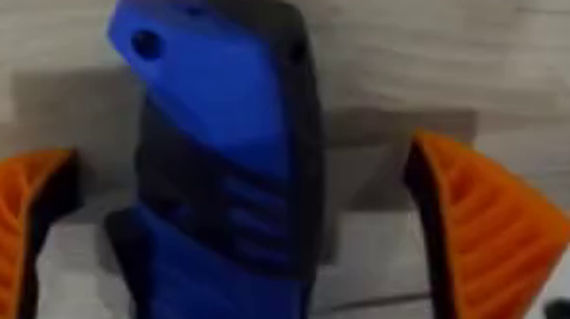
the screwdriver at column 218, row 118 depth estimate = 17.1 cm
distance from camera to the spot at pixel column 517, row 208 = 15.2 cm
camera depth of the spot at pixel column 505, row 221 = 14.8 cm
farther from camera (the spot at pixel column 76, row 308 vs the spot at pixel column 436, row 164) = The spot at pixel column 76, row 308
